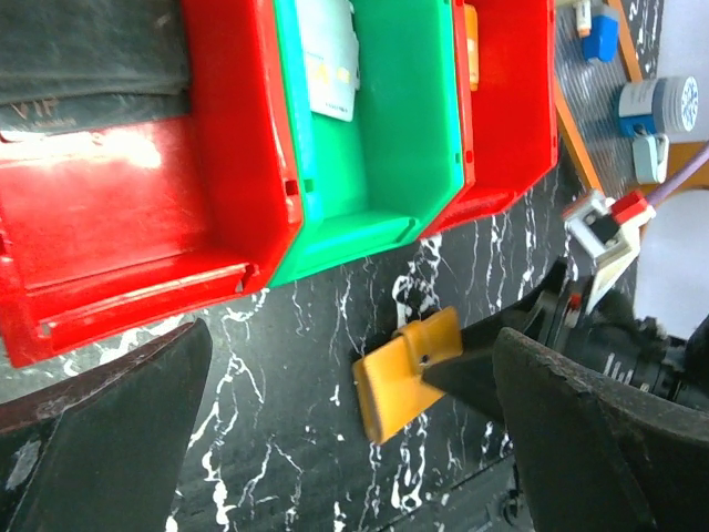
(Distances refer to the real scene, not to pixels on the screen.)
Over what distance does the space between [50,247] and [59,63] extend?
0.265 ft

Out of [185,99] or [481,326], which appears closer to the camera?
[185,99]

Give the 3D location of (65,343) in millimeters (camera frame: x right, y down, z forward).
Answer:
(-121, 32, 198)

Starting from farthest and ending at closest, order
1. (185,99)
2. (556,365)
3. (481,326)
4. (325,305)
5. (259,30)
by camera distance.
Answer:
(481,326), (325,305), (185,99), (259,30), (556,365)

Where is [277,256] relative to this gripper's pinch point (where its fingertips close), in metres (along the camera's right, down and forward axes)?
(-0.035, -0.024, 0.084)

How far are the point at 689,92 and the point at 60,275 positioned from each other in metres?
0.630

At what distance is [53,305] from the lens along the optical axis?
0.198 meters

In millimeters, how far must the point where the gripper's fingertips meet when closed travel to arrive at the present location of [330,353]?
200

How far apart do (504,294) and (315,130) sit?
0.915ft

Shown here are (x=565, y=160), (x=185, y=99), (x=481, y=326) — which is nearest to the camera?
(x=185, y=99)

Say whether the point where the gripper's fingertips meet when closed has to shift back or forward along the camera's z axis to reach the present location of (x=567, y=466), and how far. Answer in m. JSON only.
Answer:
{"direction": "back", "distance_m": 0.056}

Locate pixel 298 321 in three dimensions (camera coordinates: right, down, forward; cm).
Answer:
(-3.7, 3.8, 32.2)

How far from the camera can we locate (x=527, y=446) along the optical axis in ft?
0.375

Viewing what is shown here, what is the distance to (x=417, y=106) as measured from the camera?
0.294 m

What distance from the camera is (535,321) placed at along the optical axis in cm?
30.9

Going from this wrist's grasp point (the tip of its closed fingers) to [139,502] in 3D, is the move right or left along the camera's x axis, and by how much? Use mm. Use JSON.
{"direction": "left", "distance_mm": 43}

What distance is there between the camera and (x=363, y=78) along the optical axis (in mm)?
320

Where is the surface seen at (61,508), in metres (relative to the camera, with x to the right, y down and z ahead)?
(-0.046, 0.038, 0.073)

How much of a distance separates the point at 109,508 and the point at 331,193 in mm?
254

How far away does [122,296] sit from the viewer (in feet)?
0.673

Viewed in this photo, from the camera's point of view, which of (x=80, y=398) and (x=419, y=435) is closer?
(x=80, y=398)

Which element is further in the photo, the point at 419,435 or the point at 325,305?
the point at 419,435

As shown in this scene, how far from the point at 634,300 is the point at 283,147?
719 mm

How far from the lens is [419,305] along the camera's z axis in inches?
15.83

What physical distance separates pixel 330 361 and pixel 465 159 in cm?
16.7

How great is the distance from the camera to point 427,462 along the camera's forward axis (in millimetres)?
433

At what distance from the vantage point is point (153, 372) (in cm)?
10.6
